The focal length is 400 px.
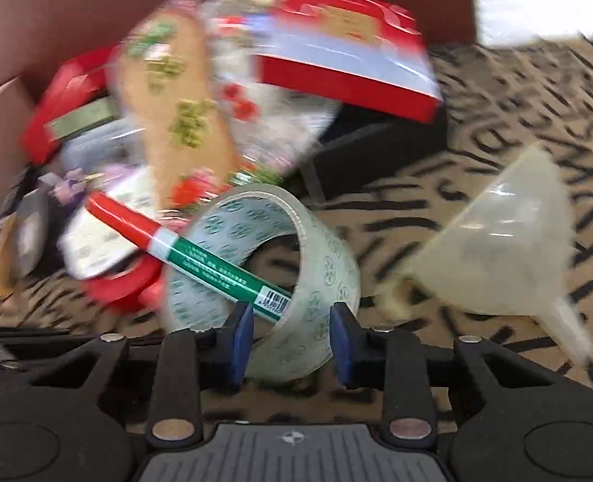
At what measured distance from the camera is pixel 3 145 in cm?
37.6

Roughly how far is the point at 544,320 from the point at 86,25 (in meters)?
0.493

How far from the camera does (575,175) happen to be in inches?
8.36

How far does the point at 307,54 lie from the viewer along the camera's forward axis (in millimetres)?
201

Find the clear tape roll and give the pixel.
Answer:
(330, 281)

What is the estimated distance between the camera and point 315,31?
22.0 centimetres

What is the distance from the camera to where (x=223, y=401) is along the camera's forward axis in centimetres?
19.4

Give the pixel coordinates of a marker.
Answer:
(195,247)

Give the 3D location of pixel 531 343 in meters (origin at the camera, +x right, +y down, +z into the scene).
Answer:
(0.114, 0.052, 0.170)

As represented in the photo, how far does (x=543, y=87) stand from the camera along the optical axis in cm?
27.2

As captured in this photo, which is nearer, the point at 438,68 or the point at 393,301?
the point at 393,301

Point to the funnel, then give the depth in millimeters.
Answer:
(503, 243), 138 millimeters

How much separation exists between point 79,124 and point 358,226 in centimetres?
27.2

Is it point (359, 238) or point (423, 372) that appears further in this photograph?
point (359, 238)

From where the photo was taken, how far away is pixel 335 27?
0.752ft

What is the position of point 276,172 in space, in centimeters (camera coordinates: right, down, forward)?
(-1.1, -3.9, 22.6)

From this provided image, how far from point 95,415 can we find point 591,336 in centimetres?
20.6

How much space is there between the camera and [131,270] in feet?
0.828

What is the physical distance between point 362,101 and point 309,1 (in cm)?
10.3

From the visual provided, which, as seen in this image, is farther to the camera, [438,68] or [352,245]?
[438,68]
